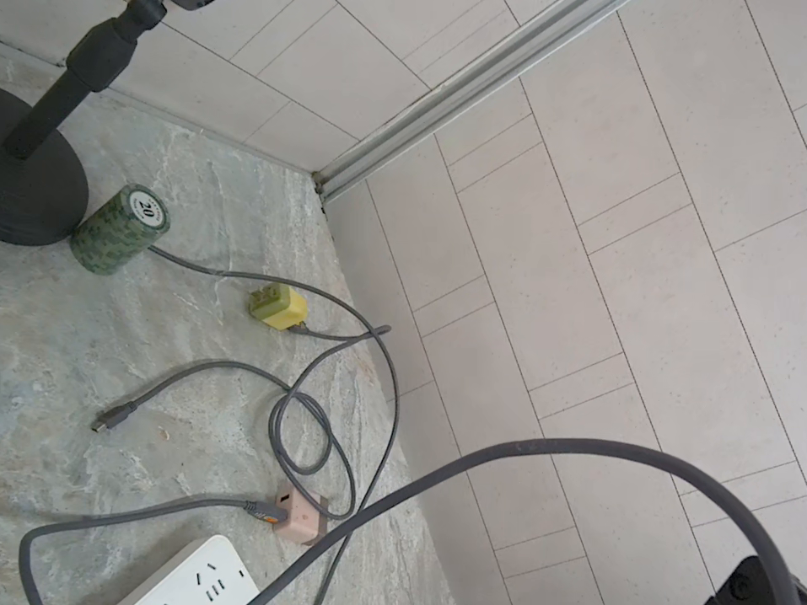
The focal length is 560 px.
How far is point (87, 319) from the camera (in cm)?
41.6
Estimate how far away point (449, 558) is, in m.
0.78
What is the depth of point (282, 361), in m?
0.58
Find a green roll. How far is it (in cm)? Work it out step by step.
Location: (126, 224)
Edges: (81, 264), (158, 198)
Span in pixels = √((158 − 81)² + (264 − 198)²) = 101 px
Physical span ≈ 7.4 cm
Distance from the camera = focal length × physical span ÷ span in pixels = 560 × 7.4 ÷ 101 = 41.0 cm
